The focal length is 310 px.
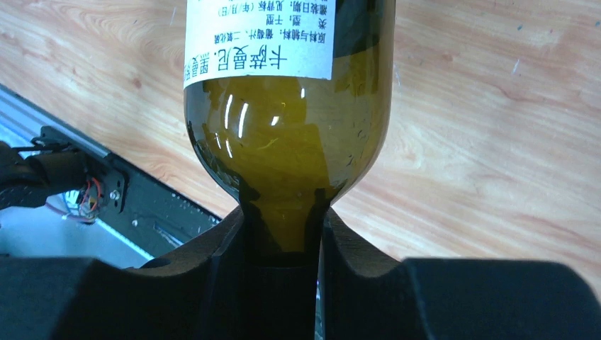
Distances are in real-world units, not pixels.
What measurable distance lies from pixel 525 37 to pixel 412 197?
15.6 cm

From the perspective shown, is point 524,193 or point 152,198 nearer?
point 524,193

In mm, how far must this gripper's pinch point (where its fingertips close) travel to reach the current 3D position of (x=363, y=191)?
177

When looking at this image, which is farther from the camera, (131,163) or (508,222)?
(131,163)

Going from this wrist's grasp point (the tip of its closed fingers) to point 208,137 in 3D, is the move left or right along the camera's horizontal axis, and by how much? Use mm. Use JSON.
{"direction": "left", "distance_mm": 23}

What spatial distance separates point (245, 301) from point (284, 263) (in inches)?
0.83

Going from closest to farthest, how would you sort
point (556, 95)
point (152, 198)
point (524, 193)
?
point (556, 95) → point (524, 193) → point (152, 198)

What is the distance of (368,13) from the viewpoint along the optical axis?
0.304 ft

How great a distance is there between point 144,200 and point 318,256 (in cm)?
40.3

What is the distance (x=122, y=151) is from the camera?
0.444 metres

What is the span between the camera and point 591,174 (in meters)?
0.234

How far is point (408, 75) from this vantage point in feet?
0.889

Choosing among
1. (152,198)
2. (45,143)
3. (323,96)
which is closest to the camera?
(323,96)

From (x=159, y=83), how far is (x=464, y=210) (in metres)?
0.378

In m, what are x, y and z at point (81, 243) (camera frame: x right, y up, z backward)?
(-0.382, -0.133, -0.532)

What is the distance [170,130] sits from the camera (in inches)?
15.65

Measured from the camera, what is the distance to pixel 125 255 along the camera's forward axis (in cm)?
48.8

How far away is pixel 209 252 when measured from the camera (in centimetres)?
8.3

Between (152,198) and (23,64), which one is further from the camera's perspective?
(23,64)

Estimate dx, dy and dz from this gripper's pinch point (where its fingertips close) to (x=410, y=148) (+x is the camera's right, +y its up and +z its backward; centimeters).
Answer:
(11.1, 3.8, -13.4)

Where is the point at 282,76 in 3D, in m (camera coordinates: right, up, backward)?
(-0.004, 0.027, -0.089)

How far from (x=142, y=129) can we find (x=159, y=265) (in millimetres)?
402

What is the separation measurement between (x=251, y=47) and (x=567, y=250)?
12.03 inches

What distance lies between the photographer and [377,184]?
30.3 cm

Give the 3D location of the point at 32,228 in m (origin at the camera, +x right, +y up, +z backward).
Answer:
(-0.519, -0.118, -0.590)

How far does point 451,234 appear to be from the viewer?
0.284 meters

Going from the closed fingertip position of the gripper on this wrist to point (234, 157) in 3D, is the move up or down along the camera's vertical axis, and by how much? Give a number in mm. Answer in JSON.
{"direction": "up", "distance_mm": 23}
